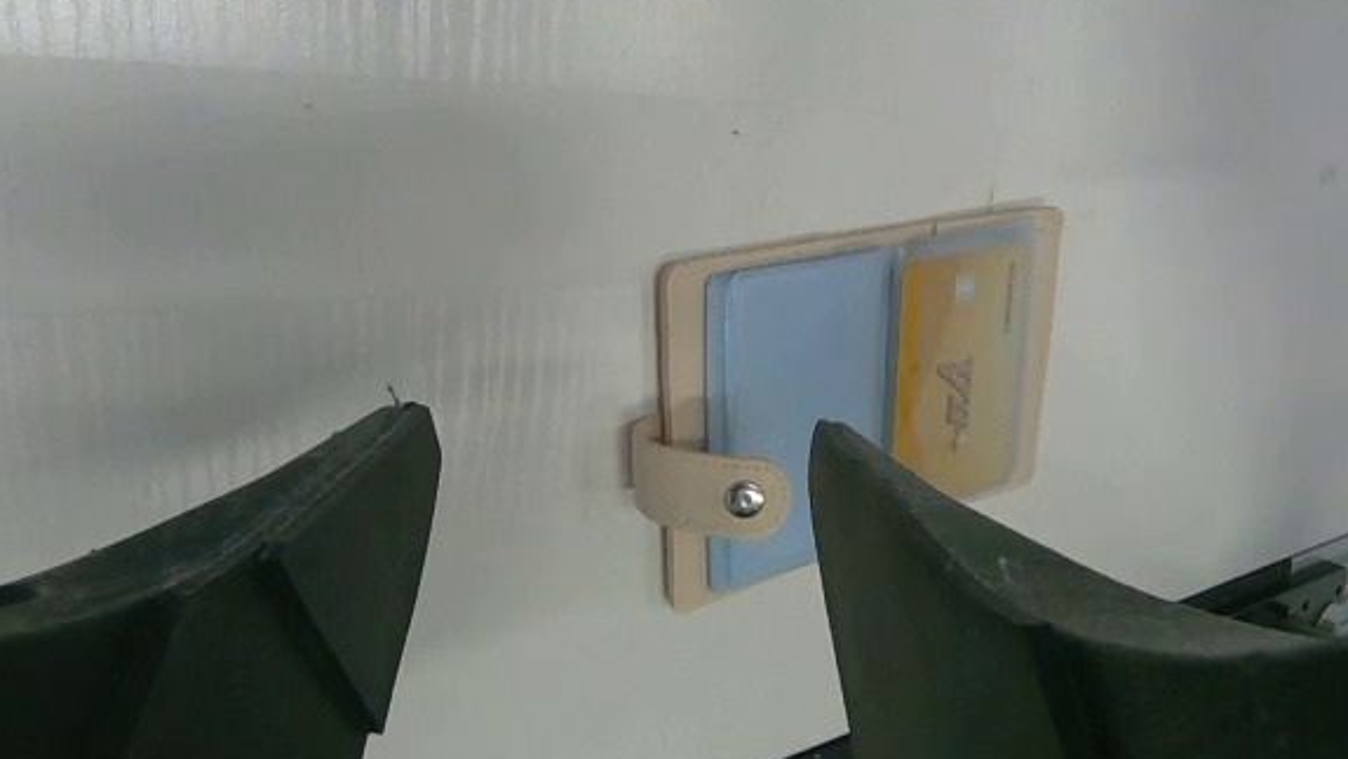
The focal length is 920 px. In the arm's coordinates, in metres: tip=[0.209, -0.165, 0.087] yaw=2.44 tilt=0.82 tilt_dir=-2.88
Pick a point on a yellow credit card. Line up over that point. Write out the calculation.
Yellow credit card: pixel (961, 351)
Where the gripper would land: (452, 328)
Offset right in the image ≈ 0.169 m
Offset up in the image ≈ -0.028 m
Image right, in the arm's axes = (cos(yaw), sin(yaw)) = (cos(2.44), sin(2.44)) = (-0.764, 0.645)
Image up, in the arm's axes = (-sin(yaw), cos(yaw)) = (-0.645, -0.764)
Move = offset right × image right + offset up × image up = 0.169 × (-0.764, 0.645) + (-0.028) × (-0.645, -0.764) = (-0.111, 0.130) m
Goal = tip + move = (0.209, -0.165) + (-0.111, 0.130) = (0.098, -0.035) m
Length of the move = √((-0.111)² + 0.130²) = 0.171 m
Lined up to begin with (within 0.02 m)? 0.171 ≥ 0.02, so no
